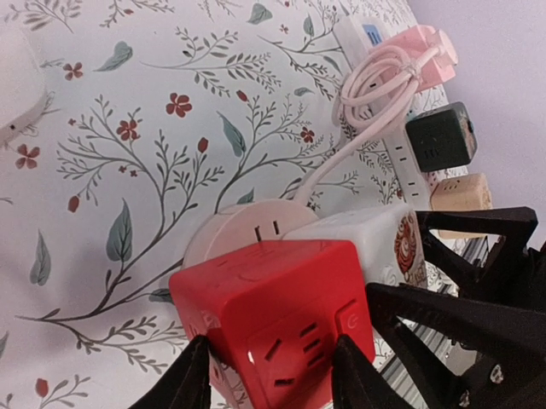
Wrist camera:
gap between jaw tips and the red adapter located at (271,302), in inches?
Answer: Around 0.9 inches, I'd say.
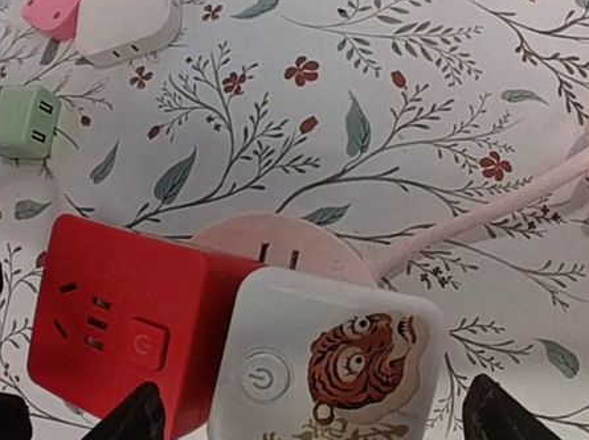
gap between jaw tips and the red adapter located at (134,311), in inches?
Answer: Around 2.2 inches, I'd say.
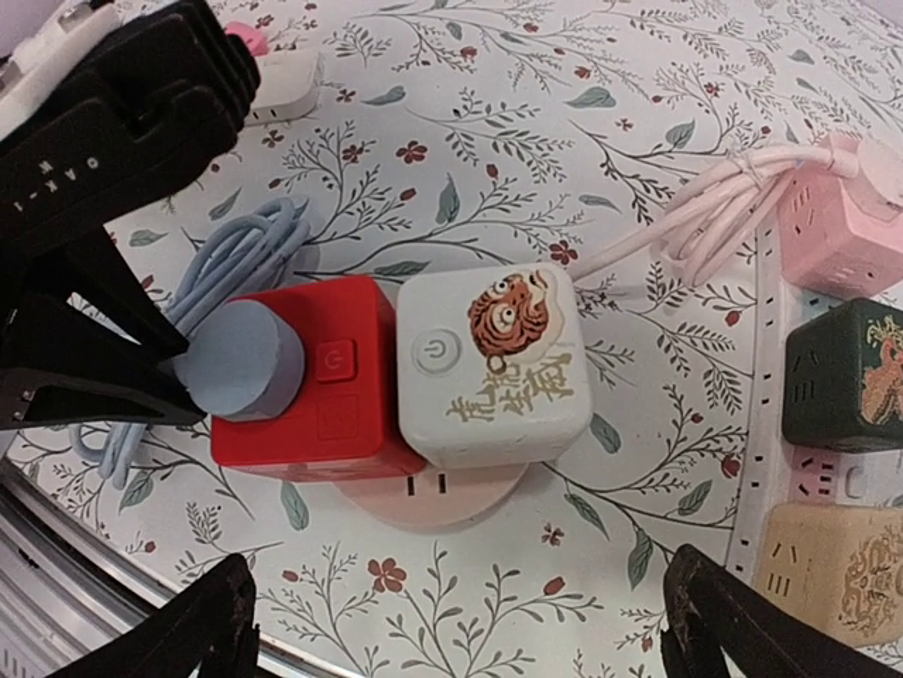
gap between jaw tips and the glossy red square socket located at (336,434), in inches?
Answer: Around 2.4 inches, I'd say.
